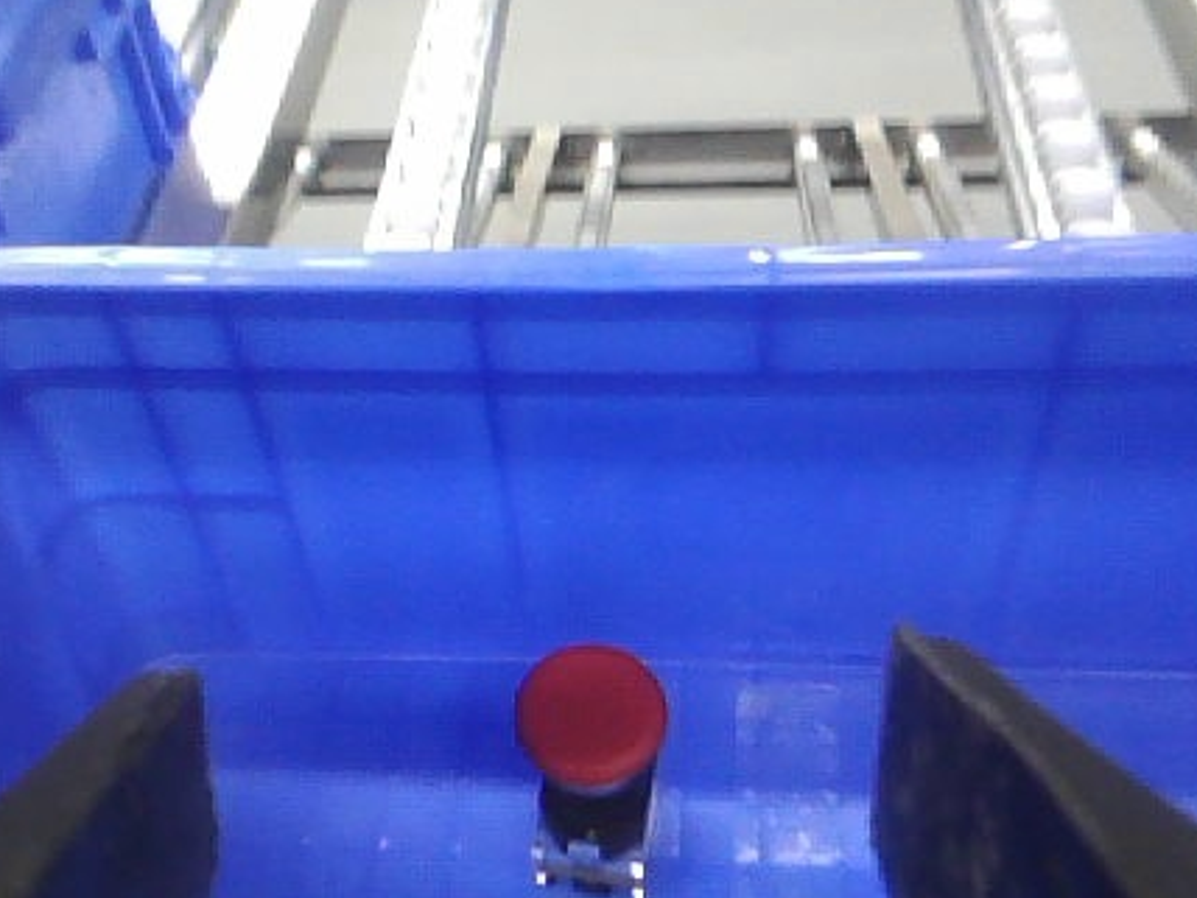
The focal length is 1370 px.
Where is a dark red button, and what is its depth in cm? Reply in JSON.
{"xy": [588, 703], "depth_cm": 33.6}
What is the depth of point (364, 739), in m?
0.415
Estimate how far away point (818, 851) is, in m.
0.380
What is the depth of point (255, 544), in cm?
39.8
